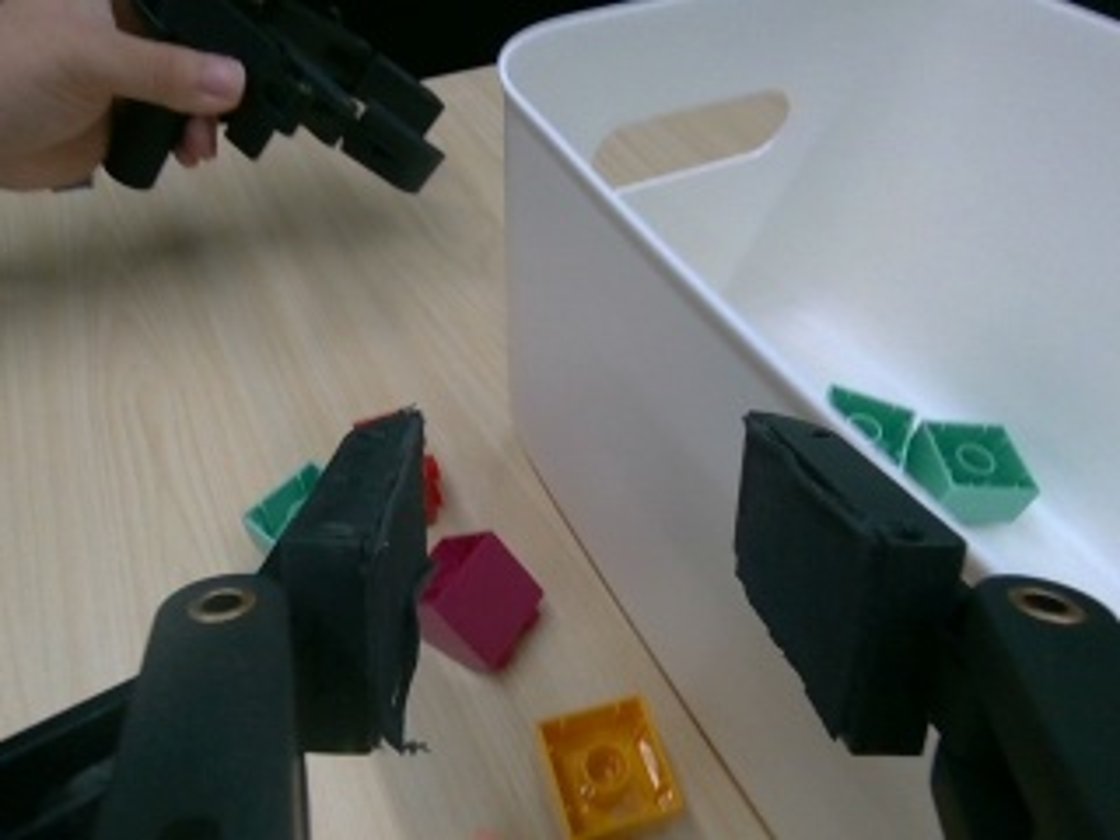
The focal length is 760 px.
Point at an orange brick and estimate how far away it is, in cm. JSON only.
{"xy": [614, 768], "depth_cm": 21.0}
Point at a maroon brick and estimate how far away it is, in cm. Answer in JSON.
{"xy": [477, 596], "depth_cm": 23.1}
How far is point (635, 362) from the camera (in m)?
0.172
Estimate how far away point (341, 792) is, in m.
0.218
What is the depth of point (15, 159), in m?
0.296
